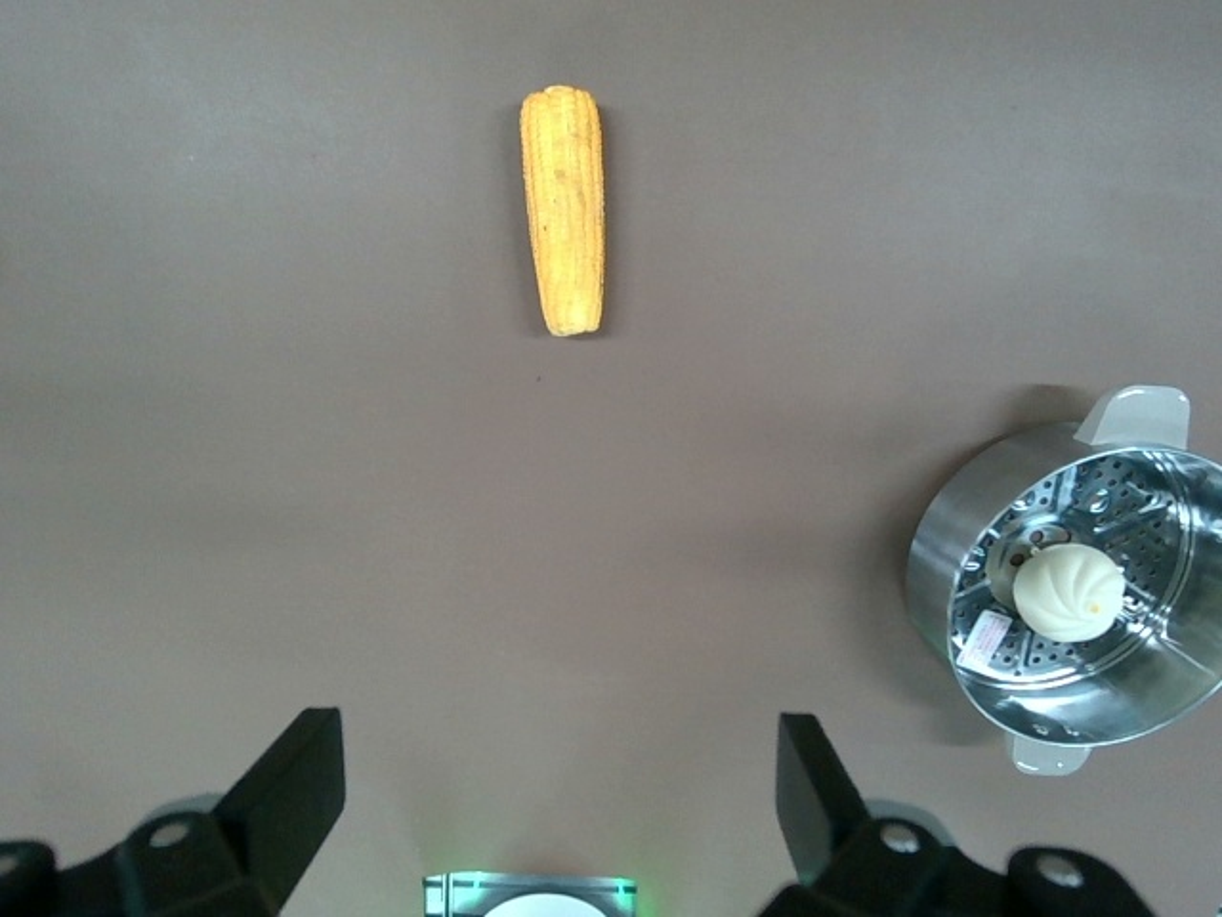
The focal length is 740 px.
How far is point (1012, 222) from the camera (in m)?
0.52
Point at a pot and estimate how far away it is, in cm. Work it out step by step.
Location: (1114, 482)
Opposite edges: (1013, 436), (1158, 726)
Apparent size = √((1158 − 1013)² + (726 − 436)²) = 324 px
Real size ≈ 25.6 cm
Depth = focal length × real size / apparent size = 740 × 25.6 / 324 = 58.5 cm
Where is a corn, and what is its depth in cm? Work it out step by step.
Location: (562, 134)
Opposite edges: (557, 86), (575, 334)
Apparent size = √((575 − 557)² + (334 − 86)²) = 249 px
Real size ≈ 15.3 cm
Depth = focal length × real size / apparent size = 740 × 15.3 / 249 = 45.5 cm
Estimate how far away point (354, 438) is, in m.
0.55
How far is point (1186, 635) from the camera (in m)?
0.59
